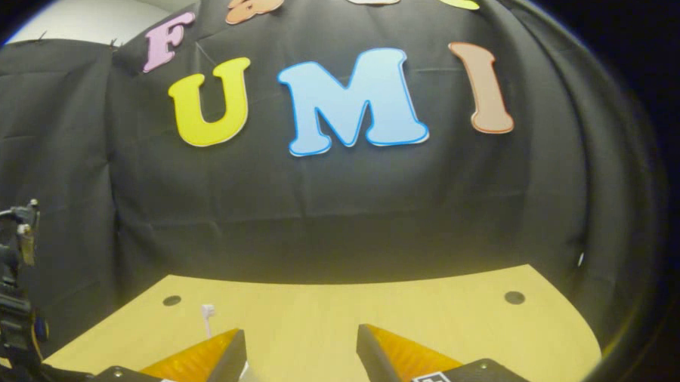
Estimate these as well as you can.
i need the depth for the surface at (x=275, y=263)
[millimeters] A rough figure will do. Tell me briefly.
Answer: 649 mm or so.
Distance of the surface at (x=193, y=300) from the lens? [millimeters] A rough figure will do. Tell me briefly.
Answer: Looks like 446 mm.
Tell which is farther away: the surface at (x=217, y=358) or the surface at (x=190, y=284). Answer in a sentence.
Answer: I'd go with the surface at (x=190, y=284).
What's the camera depth reading for the surface at (x=386, y=208)? [millimeters] A rough figure will do. Tell me briefly.
Answer: Maybe 577 mm.
Could you tell me how far apart the surface at (x=275, y=263) and the surface at (x=203, y=140) really are? [millimeters] A rough figure will do. Tell me briefly.
Answer: About 481 mm, straight-line.
Compute the depth of the surface at (x=203, y=140) in camera coordinates. [millimeters] A rough figure will do. Tell me briefly.
Answer: Depth: 652 mm.
Checking: how far is the surface at (x=300, y=270) from my camera right now? [millimeters] A rough figure will do. Tell me briefly.
Answer: Estimated at 638 mm.
